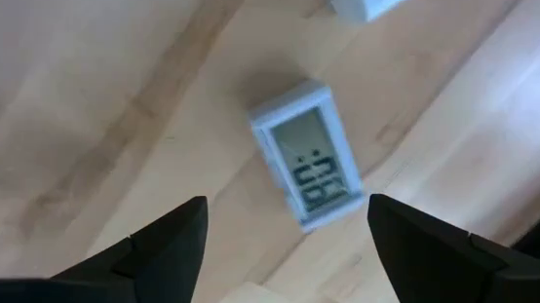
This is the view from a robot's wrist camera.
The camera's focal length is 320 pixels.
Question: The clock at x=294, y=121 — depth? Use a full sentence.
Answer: The distance from the camera to the clock at x=294, y=121 is 5.1 inches.

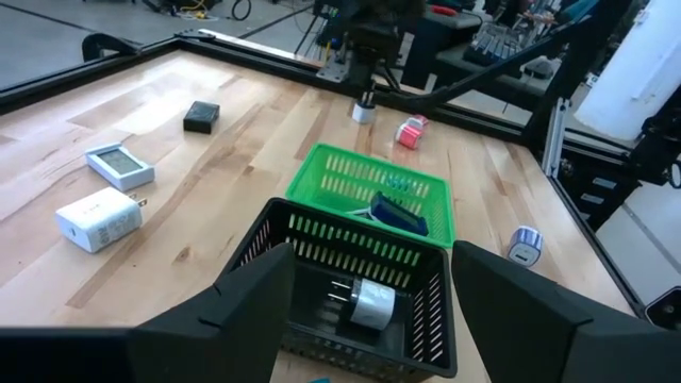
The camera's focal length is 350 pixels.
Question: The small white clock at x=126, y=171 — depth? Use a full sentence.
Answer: The distance from the camera to the small white clock at x=126, y=171 is 13.1 inches.

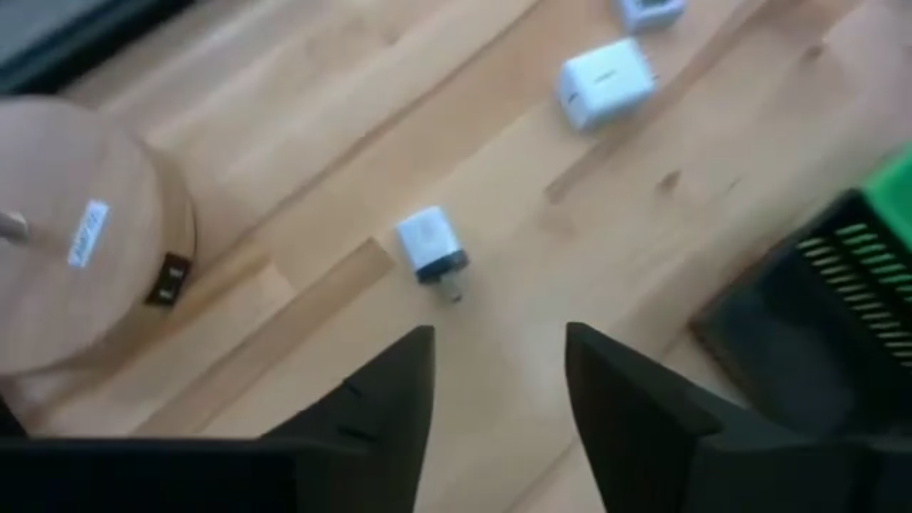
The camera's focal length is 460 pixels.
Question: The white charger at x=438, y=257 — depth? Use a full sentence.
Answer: The distance from the camera to the white charger at x=438, y=257 is 9.3 inches.

